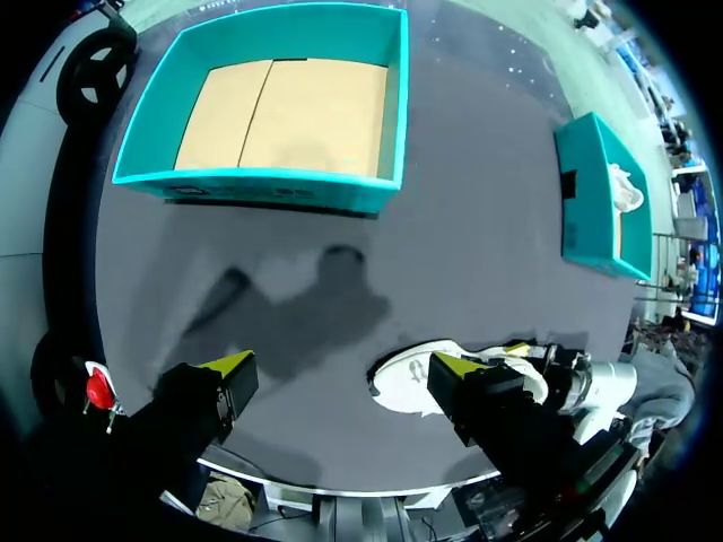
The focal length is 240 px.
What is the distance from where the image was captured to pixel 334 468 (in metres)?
0.38

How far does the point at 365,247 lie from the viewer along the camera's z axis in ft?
1.11

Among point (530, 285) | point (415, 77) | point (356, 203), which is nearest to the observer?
point (356, 203)

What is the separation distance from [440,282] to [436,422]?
27.6 cm

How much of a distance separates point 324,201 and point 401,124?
138 mm

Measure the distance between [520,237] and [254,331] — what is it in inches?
18.59

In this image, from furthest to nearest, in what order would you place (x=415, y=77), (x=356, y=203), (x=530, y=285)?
(x=530, y=285), (x=415, y=77), (x=356, y=203)

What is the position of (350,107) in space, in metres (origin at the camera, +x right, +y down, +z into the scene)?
(-0.005, -0.254, 0.312)

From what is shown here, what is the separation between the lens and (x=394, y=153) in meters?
0.20

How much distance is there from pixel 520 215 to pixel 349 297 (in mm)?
330

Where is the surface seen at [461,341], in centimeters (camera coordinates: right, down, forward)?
(17.9, 11.8, 35.7)

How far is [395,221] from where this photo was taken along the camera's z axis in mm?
336

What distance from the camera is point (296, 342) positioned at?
0.35 meters

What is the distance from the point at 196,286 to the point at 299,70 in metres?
0.41

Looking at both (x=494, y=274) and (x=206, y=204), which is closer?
(x=206, y=204)

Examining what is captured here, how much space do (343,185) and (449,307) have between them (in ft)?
0.83

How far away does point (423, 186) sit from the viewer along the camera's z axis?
332 millimetres

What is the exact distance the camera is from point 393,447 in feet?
1.23

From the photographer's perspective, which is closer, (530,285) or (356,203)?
(356,203)

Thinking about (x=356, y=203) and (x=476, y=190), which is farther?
(x=476, y=190)

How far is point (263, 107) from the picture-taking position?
1.003ft

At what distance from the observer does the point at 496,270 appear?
34.8cm

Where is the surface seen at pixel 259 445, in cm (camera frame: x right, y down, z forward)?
(-19.4, 36.0, 36.6)
